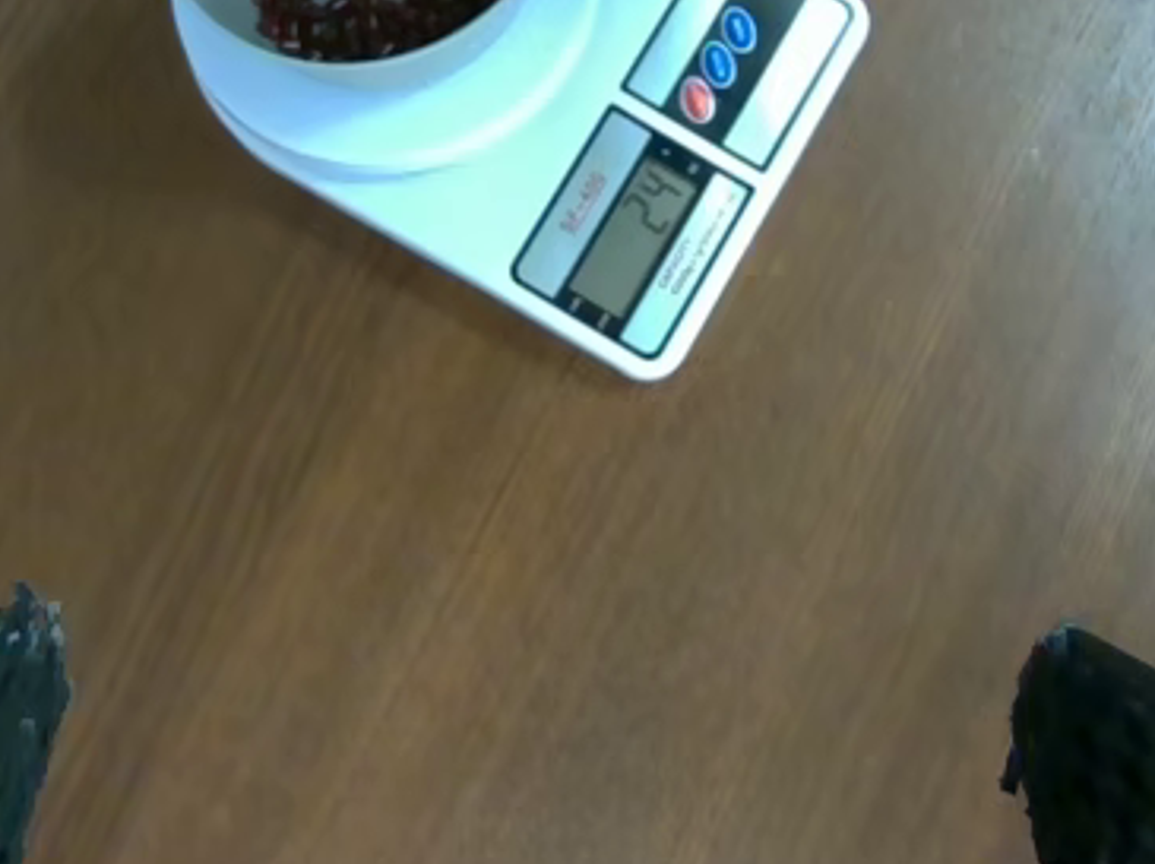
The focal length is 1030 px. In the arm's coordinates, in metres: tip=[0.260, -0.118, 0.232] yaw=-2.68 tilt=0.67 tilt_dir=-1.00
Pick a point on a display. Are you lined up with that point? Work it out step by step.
Display: at (640, 223)
Going straight down, the gripper lands at: (613, 574)
Offset right in the image: about 0.010 m
Offset up in the image: about 0.112 m
Image right, in the arm's axes = (cos(yaw), sin(yaw)) = (cos(-2.68), sin(-2.68)) = (-0.895, -0.445)
Image up, in the arm's axes = (-sin(yaw), cos(yaw)) = (0.445, -0.895)
Move = offset right * image right + offset up * image up = 0.010 * (-0.895, -0.445) + 0.112 * (0.445, -0.895) = (0.041, -0.105) m
Target = tip + move = (0.260, -0.118) + (0.041, -0.105) = (0.301, -0.223) m
Length of the move = sqrt(0.041^2 + (-0.105)^2) = 0.113 m
Lined up (within 0.02 m)? 0.113 >= 0.02, so no
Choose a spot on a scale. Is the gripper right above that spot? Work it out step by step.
Scale: at (640, 96)
Going straight down, the gripper lands at: (613, 574)
Offset right in the image: about 0.010 m
Offset up in the image: about 0.156 m
Image right, in the arm's axes = (cos(yaw), sin(yaw)) = (cos(-2.68), sin(-2.68)) = (-0.895, -0.445)
Image up, in the arm's axes = (-sin(yaw), cos(yaw)) = (0.445, -0.895)
Move = offset right * image right + offset up * image up = 0.010 * (-0.895, -0.445) + 0.156 * (0.445, -0.895) = (0.060, -0.144) m
Target = tip + move = (0.260, -0.118) + (0.060, -0.144) = (0.320, -0.262) m
Length of the move = sqrt(0.060^2 + (-0.144)^2) = 0.156 m
Lined up (within 0.02 m)? 0.156 >= 0.02, so no
